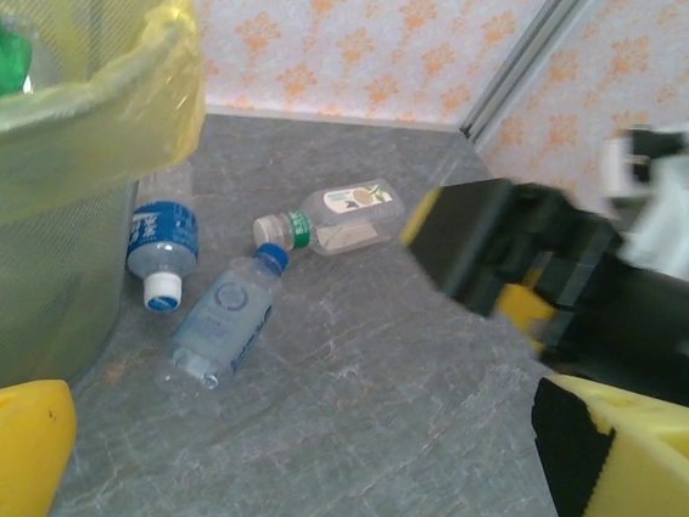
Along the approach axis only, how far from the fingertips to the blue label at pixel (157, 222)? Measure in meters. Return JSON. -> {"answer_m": 0.303}
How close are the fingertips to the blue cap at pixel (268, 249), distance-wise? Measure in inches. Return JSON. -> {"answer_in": 14.3}
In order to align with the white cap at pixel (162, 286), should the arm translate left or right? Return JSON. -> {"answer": "left"}
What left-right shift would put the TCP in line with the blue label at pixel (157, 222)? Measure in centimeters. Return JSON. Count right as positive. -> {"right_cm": -12.3}
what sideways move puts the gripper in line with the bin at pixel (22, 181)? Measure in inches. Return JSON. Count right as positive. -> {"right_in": -3.8}
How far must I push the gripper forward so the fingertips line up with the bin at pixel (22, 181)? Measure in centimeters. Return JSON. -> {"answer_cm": 8.4}
